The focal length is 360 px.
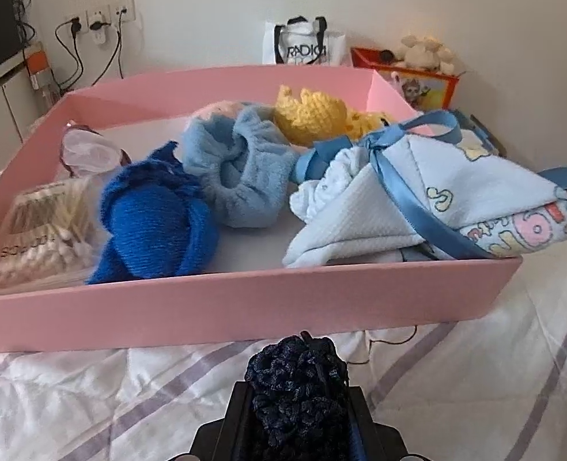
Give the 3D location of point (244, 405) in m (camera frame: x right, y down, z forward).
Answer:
(-0.011, 0.048, 0.093)

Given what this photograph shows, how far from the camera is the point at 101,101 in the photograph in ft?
0.927

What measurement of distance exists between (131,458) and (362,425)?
0.094 m

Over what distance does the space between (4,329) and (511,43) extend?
1.541 m

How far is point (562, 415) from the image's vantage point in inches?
4.16

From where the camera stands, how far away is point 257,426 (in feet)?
0.299

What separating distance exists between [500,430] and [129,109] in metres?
0.343

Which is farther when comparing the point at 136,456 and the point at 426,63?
the point at 426,63

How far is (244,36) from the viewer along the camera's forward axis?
1050 millimetres

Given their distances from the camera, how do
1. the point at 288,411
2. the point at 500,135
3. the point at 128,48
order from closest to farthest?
1. the point at 288,411
2. the point at 128,48
3. the point at 500,135

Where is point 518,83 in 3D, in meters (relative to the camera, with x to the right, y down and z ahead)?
(0.909, -0.653, 1.158)

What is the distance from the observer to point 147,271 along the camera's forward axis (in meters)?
0.140

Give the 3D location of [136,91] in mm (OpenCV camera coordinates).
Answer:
(-125, -127, 285)

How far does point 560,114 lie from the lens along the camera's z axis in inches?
48.47

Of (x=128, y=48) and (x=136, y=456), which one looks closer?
(x=136, y=456)

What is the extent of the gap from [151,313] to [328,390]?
7.6 centimetres

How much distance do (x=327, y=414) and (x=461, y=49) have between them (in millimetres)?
1387

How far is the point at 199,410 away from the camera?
128 mm

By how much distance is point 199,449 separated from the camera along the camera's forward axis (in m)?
0.074

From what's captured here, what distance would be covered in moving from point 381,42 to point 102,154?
114.7 centimetres

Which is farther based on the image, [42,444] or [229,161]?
[229,161]

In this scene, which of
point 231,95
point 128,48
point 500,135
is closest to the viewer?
point 231,95

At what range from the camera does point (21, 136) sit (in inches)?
35.71
